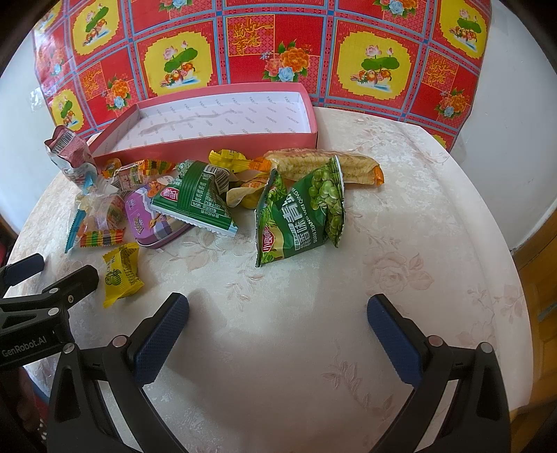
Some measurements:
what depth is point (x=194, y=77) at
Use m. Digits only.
0.242
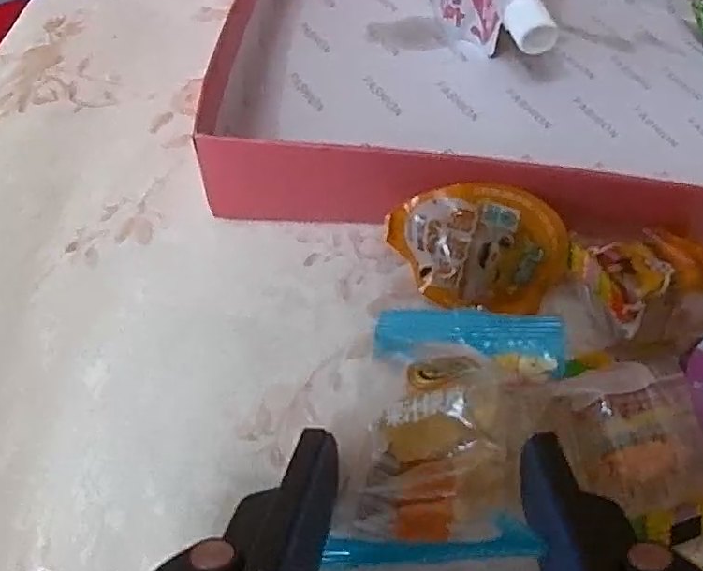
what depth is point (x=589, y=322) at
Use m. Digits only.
0.149
